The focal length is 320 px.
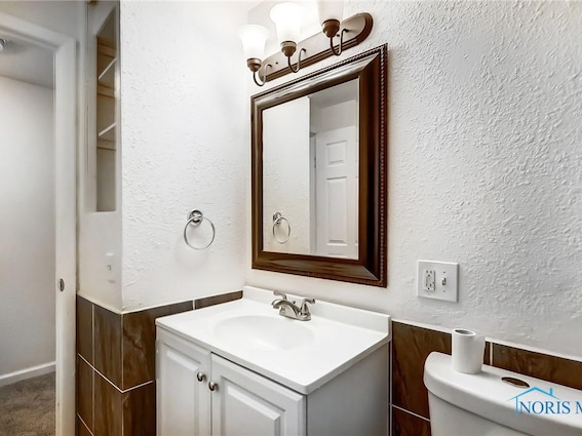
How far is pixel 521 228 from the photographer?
836 mm

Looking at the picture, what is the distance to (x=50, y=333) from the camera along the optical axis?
244 cm

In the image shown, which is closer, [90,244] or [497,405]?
[497,405]

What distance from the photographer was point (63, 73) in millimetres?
1451

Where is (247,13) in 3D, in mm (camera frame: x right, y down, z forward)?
(-213, -1011, 1596)

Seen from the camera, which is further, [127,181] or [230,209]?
[230,209]

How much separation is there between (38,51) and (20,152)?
81 centimetres

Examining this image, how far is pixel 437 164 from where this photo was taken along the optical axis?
0.99 m

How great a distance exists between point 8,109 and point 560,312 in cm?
314

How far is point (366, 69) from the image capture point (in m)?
1.12

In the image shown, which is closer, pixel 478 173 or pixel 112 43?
pixel 478 173

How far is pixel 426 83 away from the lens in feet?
3.32

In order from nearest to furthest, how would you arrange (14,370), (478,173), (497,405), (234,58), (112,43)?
1. (497,405)
2. (478,173)
3. (112,43)
4. (234,58)
5. (14,370)

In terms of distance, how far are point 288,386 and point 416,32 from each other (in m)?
1.12

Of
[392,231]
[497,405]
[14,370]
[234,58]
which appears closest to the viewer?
[497,405]

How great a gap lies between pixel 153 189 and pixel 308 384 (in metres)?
0.91

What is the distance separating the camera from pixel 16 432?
5.73 ft

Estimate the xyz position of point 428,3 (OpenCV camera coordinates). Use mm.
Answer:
(437, -681, 1016)

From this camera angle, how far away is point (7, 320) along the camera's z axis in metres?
2.26

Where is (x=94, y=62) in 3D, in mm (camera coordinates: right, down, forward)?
(-870, -693, 1442)

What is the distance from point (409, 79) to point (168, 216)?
1.01 meters

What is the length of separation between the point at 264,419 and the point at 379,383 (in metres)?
0.39

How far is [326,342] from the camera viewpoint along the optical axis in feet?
3.34
